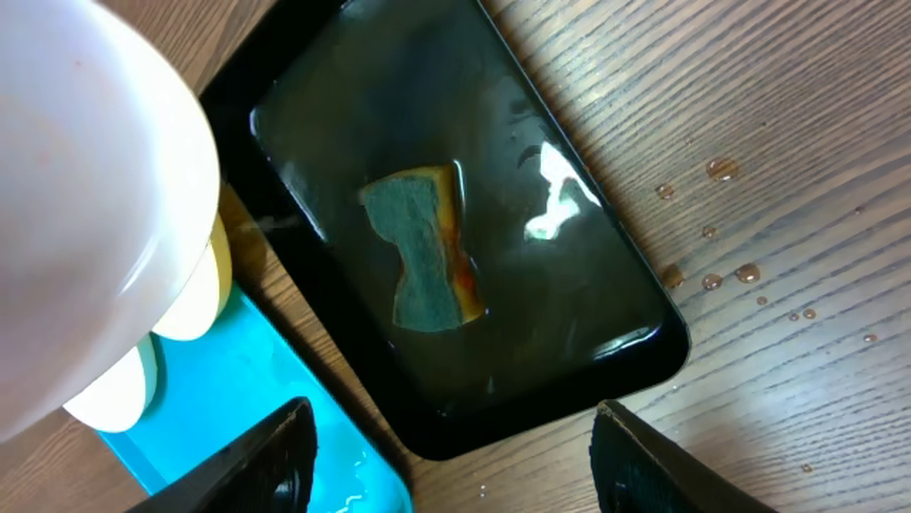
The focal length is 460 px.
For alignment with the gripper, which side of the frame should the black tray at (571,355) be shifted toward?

left

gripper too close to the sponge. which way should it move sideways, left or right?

right

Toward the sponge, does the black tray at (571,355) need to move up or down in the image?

up

